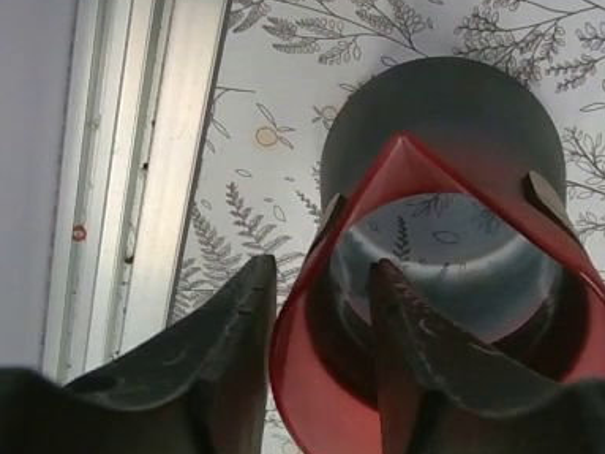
**Question:** From the camera, how far is the point at (330, 369)? Reply in plain English.
**Answer:** From the viewpoint of this photo, the point at (330, 369) is 14.1 centimeters away.

**Question:** Compare the point at (119, 208) with the point at (373, 38): which one is closer to the camera? Reply in plain English.
**Answer:** Weighing the point at (119, 208) against the point at (373, 38) for camera distance, the nearer is the point at (373, 38).

**Question:** Of the point at (185, 92) and the point at (278, 426), which sits deeper in the scene? Reply in plain English.
**Answer:** From the camera's viewpoint, the farther of the point at (185, 92) and the point at (278, 426) is the point at (278, 426).

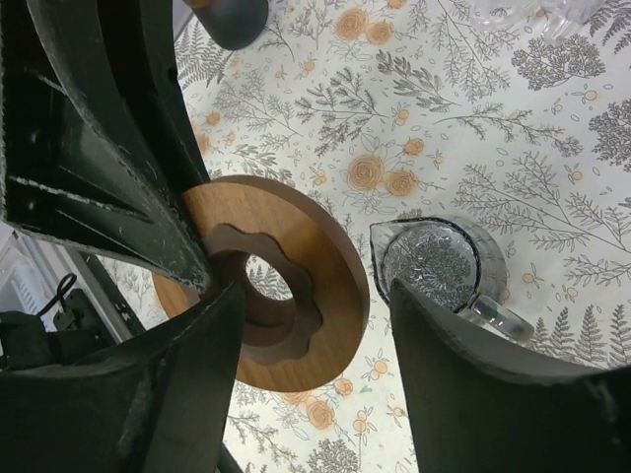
**Question:** From the camera, how far is the point at (594, 311)? Reply in plain English.
**Answer:** From the viewpoint of this photo, the point at (594, 311) is 30.9 centimeters away.

**Question:** Compare the point at (387, 155) with the point at (83, 208): which one is closer to the camera? Reply in plain English.
**Answer:** Weighing the point at (387, 155) against the point at (83, 208) for camera distance, the nearer is the point at (83, 208).

**Question:** Of the point at (51, 171) and the point at (394, 172), which sits deeper in the scene? Reply in plain English.
**Answer:** From the camera's viewpoint, the farther of the point at (51, 171) and the point at (394, 172) is the point at (394, 172).

